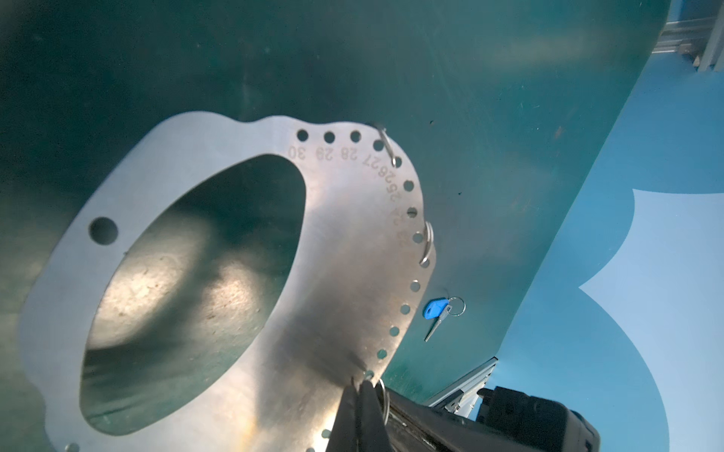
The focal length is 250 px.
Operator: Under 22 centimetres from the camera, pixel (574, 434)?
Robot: Yes.
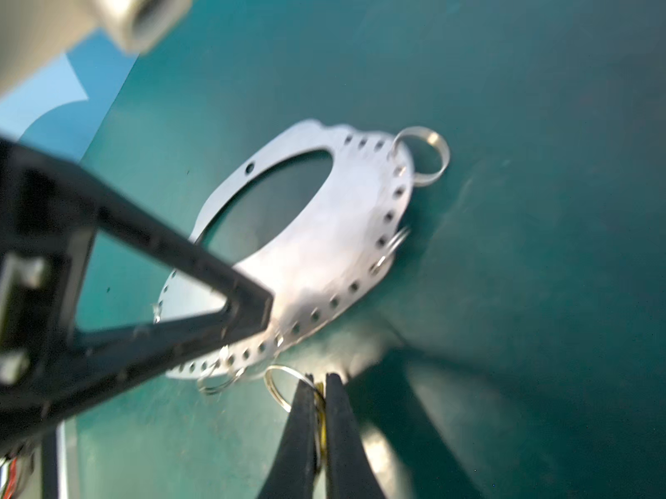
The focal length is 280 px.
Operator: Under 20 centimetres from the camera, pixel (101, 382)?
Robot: Yes.
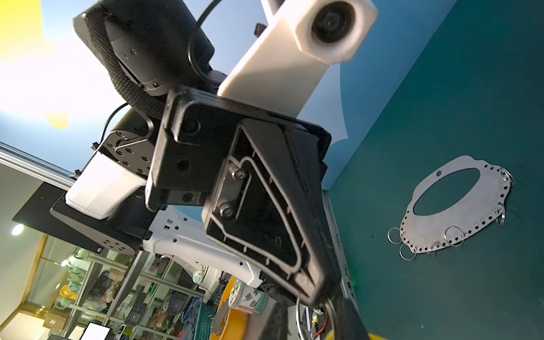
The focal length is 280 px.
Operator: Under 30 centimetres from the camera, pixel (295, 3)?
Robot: Yes.
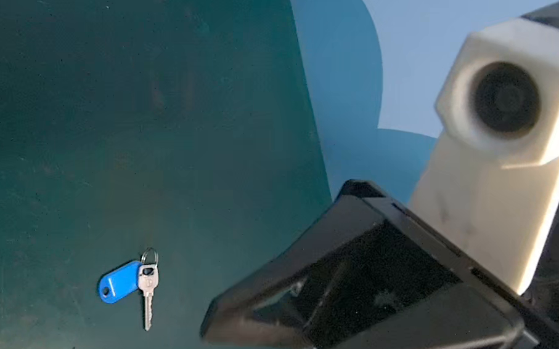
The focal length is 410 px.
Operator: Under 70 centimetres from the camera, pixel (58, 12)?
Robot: Yes.
